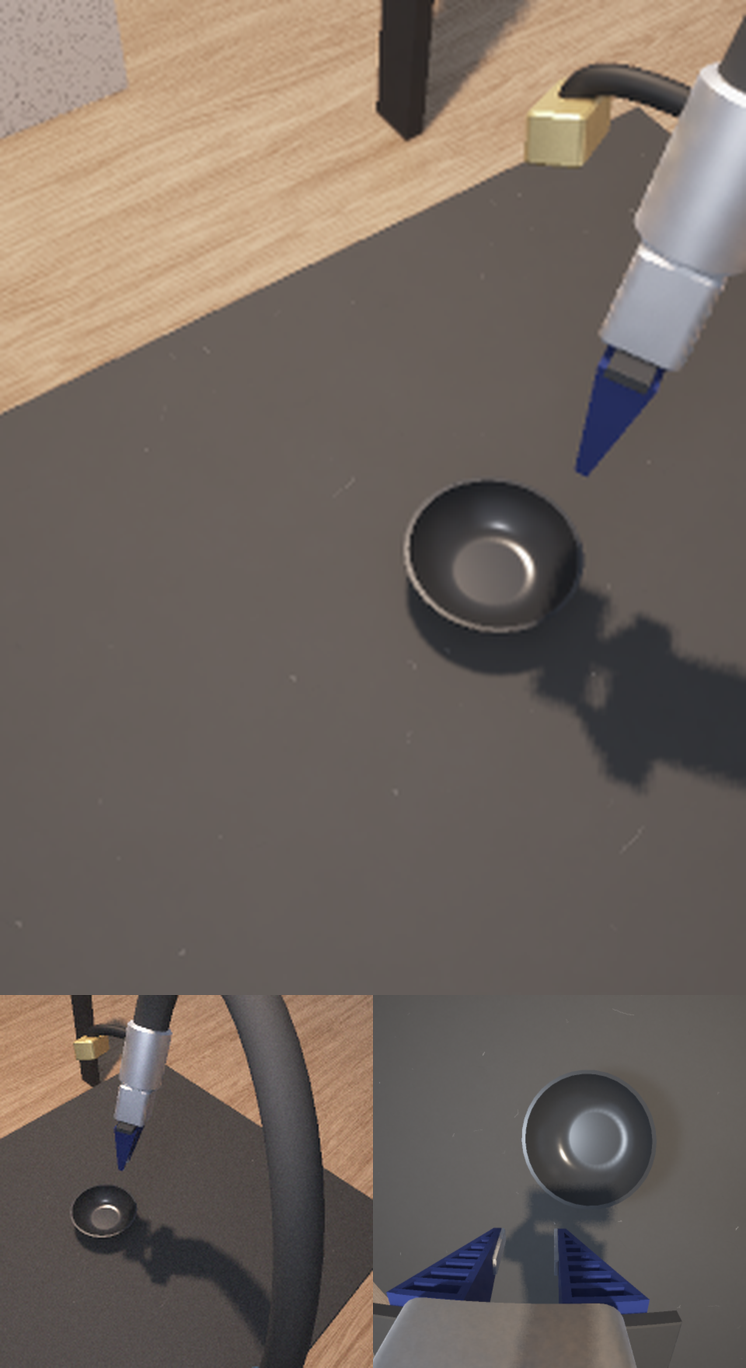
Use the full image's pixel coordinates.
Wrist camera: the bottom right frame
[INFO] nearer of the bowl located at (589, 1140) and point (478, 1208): The bowl located at (589, 1140)
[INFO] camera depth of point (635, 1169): 0.25 m
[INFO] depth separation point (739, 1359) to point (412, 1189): 0.11 m
